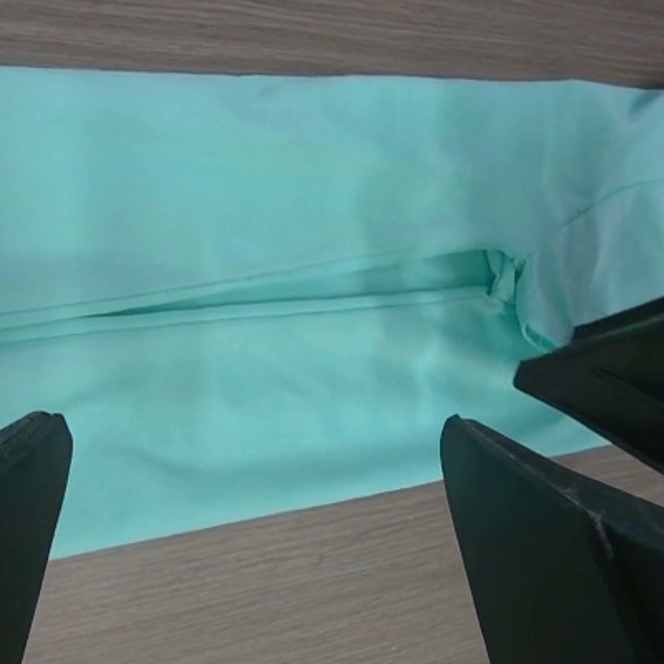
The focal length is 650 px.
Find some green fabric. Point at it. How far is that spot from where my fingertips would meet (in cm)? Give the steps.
Where the fingertips would meet: at (254, 430), depth ~ 14.9 cm
Green fabric: at (258, 279), depth ~ 32.4 cm
Ahead = object depth - fingertip depth = 32.4 - 14.9 = 17.5 cm
Right of the fingertips ~ -0.2 cm
Down from the fingertips ~ -5.3 cm
Straight-line distance = sqrt(ahead**2 + right**2 + down**2) = sqrt(17.5**2 + (-0.2)**2 + (-5.3)**2) = 18.3 cm
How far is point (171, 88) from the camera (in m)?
0.309
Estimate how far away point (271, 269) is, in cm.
32.7
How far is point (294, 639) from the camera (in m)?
0.336
